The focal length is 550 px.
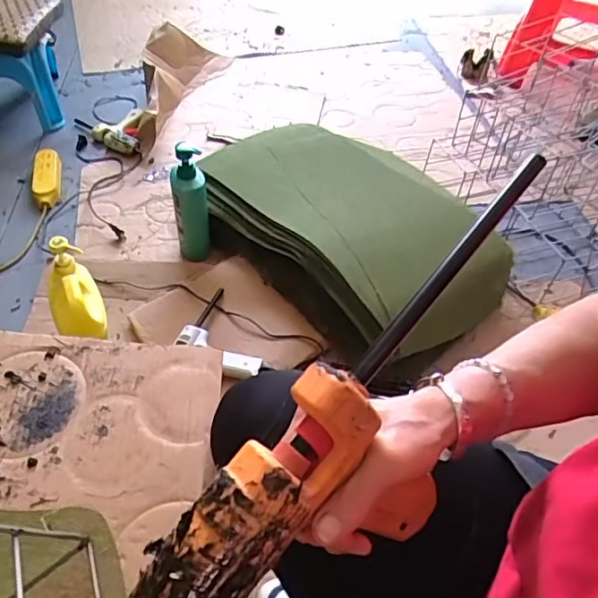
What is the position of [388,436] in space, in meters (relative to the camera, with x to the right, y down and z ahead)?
(0.049, 0.076, 0.315)

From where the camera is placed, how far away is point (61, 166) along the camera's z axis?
4.251 ft

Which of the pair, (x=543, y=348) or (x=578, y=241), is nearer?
(x=543, y=348)

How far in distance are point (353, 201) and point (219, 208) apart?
265 millimetres

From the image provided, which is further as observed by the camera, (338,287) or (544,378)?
(338,287)

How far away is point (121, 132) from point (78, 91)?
270 millimetres

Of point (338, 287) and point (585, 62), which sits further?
point (585, 62)

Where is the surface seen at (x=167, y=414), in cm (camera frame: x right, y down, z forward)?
(-12.9, 11.3, 53.6)

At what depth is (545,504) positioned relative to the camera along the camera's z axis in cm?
35.2

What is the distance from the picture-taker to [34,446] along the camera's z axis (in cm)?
50.7

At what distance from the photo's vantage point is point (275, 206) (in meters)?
1.037

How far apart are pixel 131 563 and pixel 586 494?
1.112ft

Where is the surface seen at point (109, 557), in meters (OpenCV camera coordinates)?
(-0.106, 0.144, 0.307)

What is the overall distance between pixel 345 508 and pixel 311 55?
1715 millimetres

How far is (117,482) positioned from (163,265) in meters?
0.653

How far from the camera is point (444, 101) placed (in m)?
1.608

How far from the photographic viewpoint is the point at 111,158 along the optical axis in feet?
4.378

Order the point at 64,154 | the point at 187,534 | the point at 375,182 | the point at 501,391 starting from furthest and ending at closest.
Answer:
the point at 64,154, the point at 375,182, the point at 501,391, the point at 187,534

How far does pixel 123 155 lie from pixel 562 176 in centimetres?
102.3

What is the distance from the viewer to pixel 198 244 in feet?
3.653

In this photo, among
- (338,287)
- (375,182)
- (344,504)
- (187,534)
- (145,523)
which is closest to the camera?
(187,534)

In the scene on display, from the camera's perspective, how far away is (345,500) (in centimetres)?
29.7

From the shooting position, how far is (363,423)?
28.8cm
